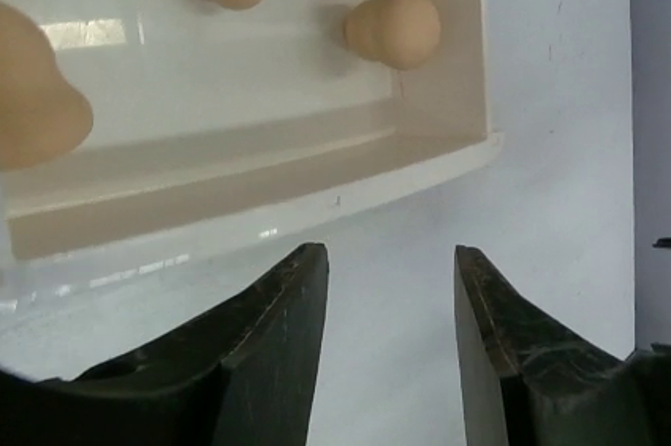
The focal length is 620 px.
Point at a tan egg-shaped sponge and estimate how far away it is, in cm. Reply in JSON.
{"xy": [37, 113], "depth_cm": 19.4}
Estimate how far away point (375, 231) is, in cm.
38.3
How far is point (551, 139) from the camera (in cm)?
54.8
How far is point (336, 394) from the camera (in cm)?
36.7
